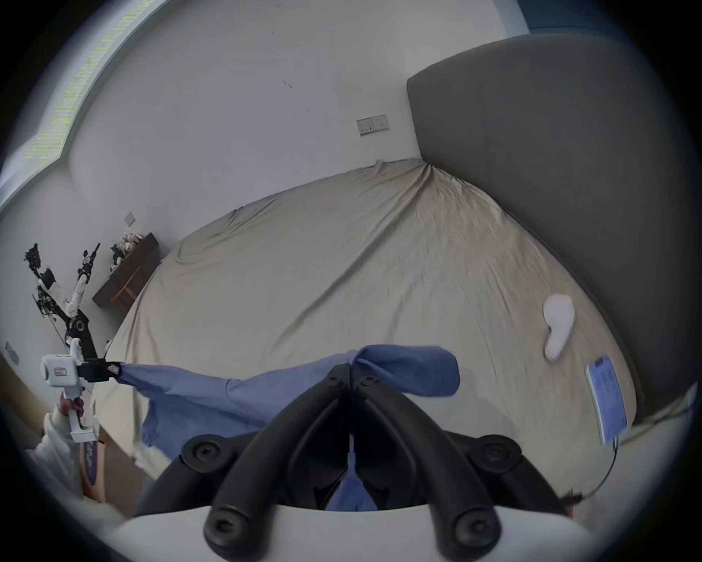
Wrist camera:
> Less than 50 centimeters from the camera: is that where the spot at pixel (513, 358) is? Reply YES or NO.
YES
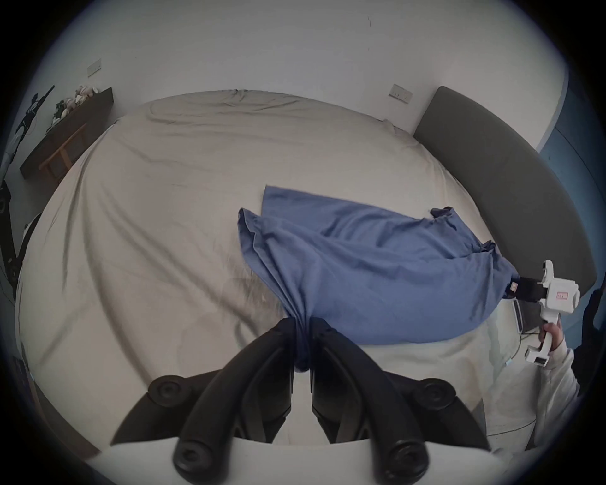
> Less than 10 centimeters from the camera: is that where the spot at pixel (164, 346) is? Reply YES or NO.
NO
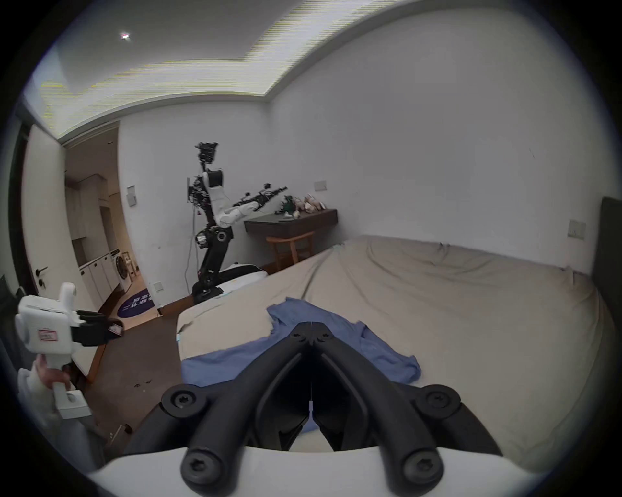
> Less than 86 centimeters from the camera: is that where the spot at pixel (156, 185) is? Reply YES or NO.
NO
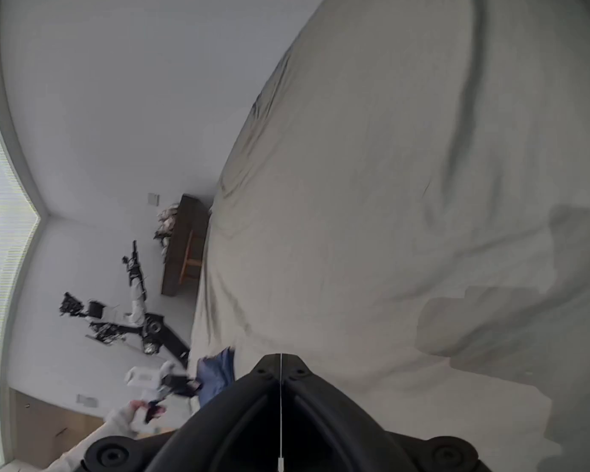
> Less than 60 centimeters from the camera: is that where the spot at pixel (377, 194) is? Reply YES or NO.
YES
